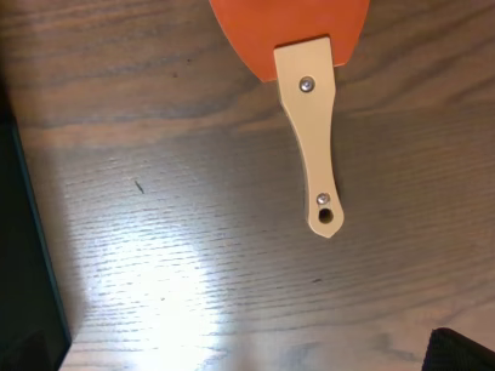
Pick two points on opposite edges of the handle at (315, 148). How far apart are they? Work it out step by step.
Physical size ≈ 12.6 cm
Edges: (301, 43), (327, 236)
Size in pixels = √((327 − 301)² + (236 − 43)²) = 195 px
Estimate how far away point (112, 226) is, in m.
0.285
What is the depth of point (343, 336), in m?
0.325
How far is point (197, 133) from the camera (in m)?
0.263
